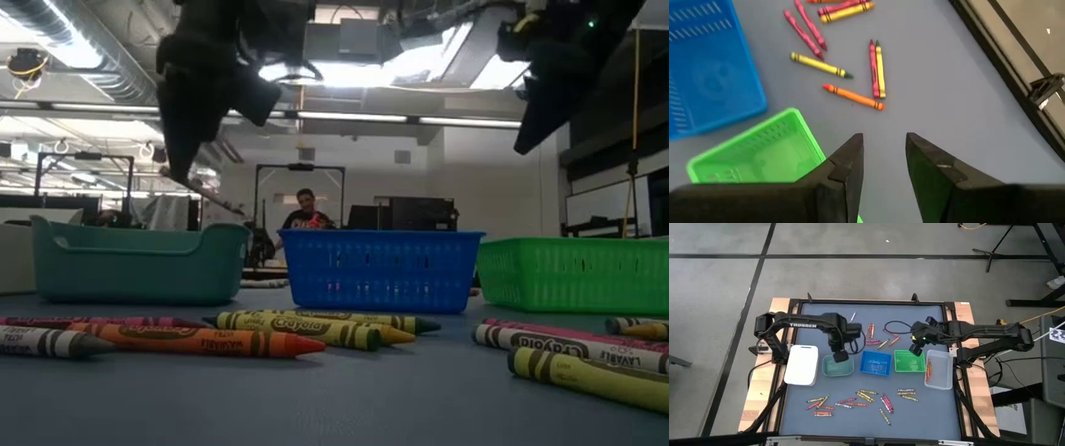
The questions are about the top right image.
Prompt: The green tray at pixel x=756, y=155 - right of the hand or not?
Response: no

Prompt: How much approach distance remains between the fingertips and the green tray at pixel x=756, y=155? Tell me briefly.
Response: I'd say 4.6 inches.

